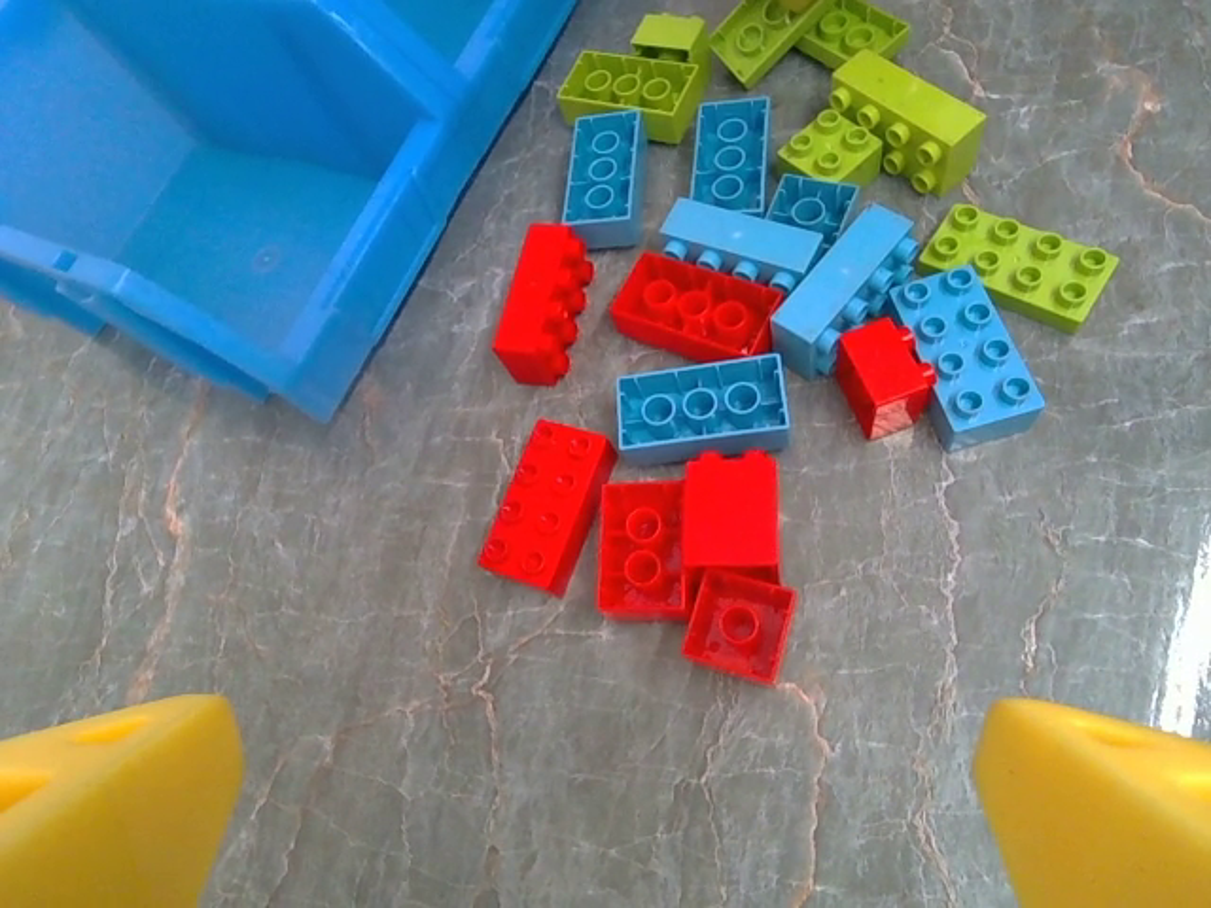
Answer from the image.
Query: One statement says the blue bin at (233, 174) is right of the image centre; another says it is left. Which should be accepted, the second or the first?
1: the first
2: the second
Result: 2
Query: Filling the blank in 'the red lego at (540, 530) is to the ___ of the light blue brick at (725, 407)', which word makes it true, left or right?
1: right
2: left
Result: 2
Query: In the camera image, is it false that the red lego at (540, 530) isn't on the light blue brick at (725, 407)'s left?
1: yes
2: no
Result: 1
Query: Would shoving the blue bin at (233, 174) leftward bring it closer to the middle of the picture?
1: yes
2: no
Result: 2
